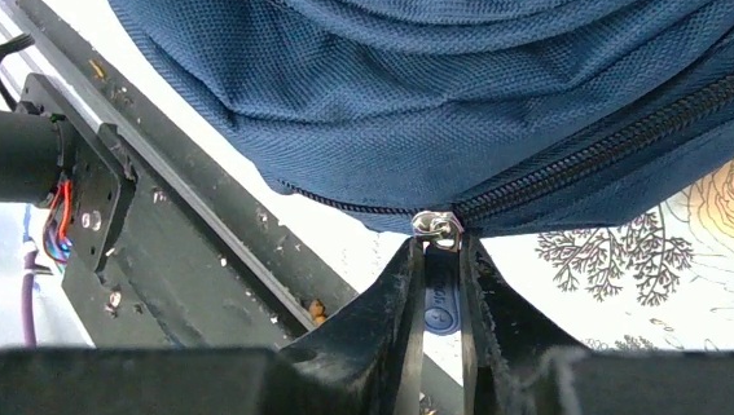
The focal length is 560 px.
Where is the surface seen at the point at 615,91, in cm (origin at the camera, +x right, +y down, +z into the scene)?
(4.6, -2.2, 9.9)

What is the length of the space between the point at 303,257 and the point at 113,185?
172 mm

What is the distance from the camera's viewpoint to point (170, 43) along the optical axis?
12.0 centimetres

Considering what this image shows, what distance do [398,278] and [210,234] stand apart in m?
0.225

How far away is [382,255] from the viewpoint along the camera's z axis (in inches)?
9.05

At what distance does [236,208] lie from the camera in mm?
306

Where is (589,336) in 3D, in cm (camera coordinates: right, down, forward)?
(7.0, 4.1, 16.9)

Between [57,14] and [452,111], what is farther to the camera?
[57,14]

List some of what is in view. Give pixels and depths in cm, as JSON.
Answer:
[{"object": "silver slider", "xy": [436, 225], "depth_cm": 13.3}]

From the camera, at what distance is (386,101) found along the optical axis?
0.110 metres

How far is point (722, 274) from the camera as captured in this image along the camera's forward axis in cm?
14.3

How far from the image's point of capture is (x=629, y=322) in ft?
0.527

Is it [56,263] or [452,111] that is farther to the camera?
[56,263]

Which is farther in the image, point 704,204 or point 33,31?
point 33,31

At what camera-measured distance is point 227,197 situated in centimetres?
31.2

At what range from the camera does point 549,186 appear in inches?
4.74

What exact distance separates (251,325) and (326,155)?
0.605 ft
